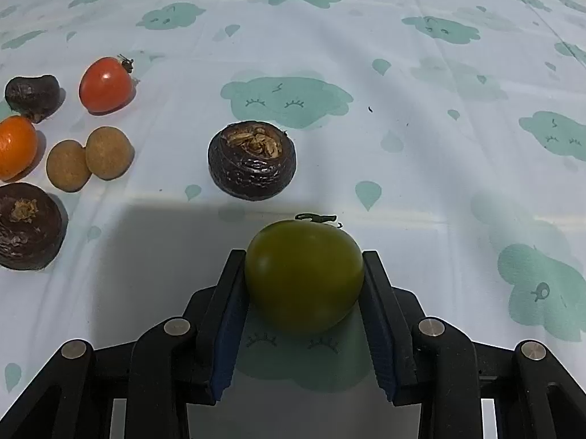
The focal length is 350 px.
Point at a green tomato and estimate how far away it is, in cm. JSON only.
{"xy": [305, 268], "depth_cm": 9.8}
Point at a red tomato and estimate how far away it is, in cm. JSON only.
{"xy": [105, 87], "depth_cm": 17.4}
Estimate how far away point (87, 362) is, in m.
0.060
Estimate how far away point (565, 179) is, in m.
0.156
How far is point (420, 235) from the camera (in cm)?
13.7
